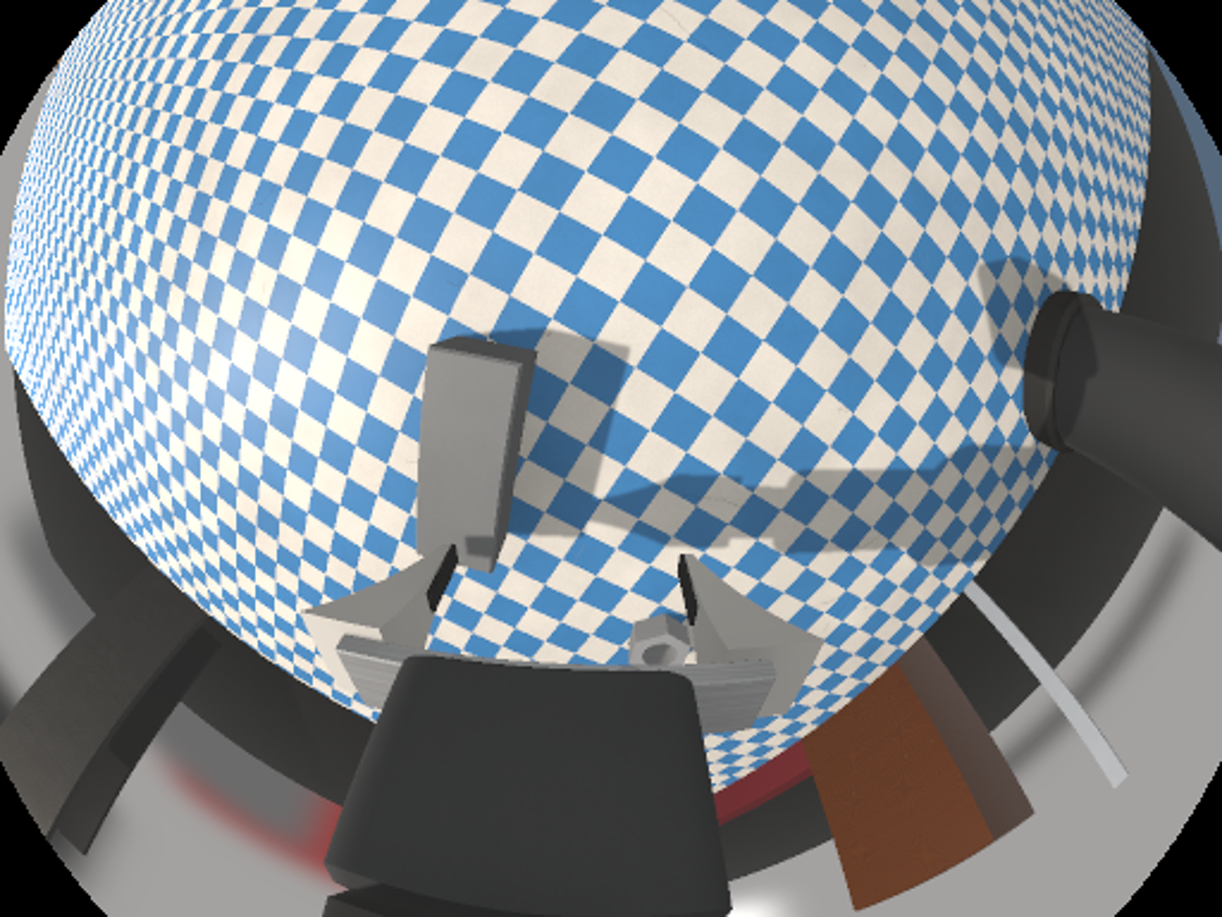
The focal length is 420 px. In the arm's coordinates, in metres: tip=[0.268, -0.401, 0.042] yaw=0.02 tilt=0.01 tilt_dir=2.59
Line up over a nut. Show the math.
Nut: at (657, 634)
Spot straight below the gripper: (573, 511)
Error right in the picture ≈ 0.038 m
Error up in the picture ≈ -0.055 m
Picture right, in the arm's axes = (cos(yaw), sin(yaw)) = (cos(0.02), sin(0.02)) = (1.000, 0.020)
Picture up, in the arm's axes = (-sin(yaw), cos(yaw)) = (-0.020, 1.000)
Move = error right · picture right + error up · picture up = 0.038 · (1.000, 0.020) + (-0.055) · (-0.020, 1.000) = (0.039, -0.054) m
Target = tip + move = (0.268, -0.401) + (0.039, -0.054) = (0.307, -0.455) m
Length of the move = √(0.039² + (-0.054)²) = 0.067 m
Lined up before the move (within 0.02 m)? 0.067 ≥ 0.02, so no
